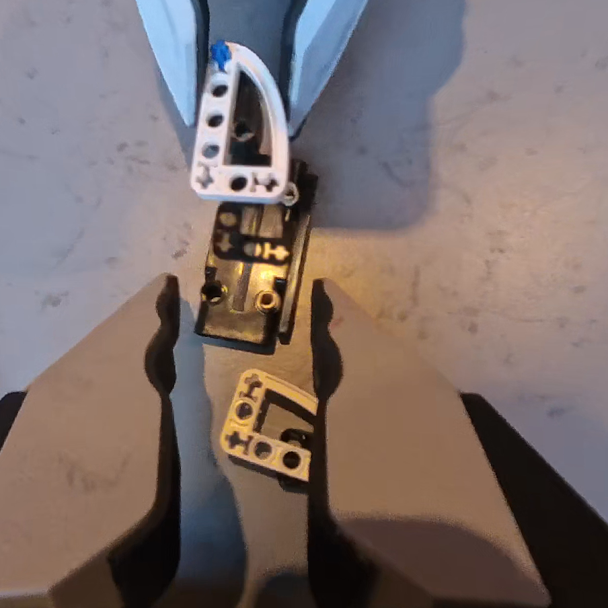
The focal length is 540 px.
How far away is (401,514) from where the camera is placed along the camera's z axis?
7.3cm

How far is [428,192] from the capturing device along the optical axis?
171 mm

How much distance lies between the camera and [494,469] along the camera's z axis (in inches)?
3.22

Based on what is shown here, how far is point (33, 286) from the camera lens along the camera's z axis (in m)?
0.161

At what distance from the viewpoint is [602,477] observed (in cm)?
15.3

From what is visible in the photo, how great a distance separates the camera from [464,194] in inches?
6.72

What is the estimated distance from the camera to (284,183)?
131mm
